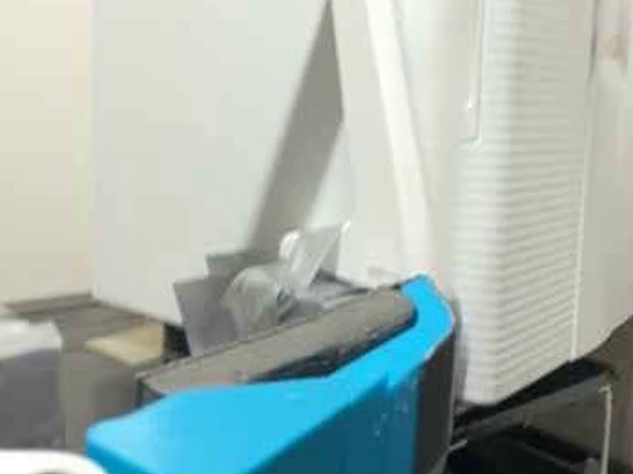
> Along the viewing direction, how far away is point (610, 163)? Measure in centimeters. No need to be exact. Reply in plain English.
60cm from the camera.
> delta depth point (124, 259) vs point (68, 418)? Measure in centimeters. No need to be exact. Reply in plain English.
Point (124, 259) is 11cm farther back.
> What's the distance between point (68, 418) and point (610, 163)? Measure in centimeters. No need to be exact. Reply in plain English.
Just about 44cm.
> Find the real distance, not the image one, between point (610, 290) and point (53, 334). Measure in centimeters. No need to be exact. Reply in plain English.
approx 45cm
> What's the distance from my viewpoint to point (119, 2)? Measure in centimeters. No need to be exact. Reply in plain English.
Estimated at 66cm.
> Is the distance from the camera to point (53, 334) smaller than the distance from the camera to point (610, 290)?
Yes.
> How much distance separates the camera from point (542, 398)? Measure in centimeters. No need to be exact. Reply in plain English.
Maybe 62cm.
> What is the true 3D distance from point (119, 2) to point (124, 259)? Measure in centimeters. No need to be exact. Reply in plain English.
Estimated: 22cm.
